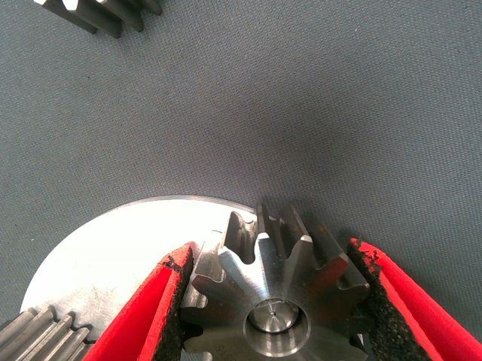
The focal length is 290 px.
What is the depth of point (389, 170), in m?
0.103
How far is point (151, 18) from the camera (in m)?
0.094
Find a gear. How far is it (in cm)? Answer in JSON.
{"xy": [275, 289], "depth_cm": 7.1}
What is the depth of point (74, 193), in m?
0.109
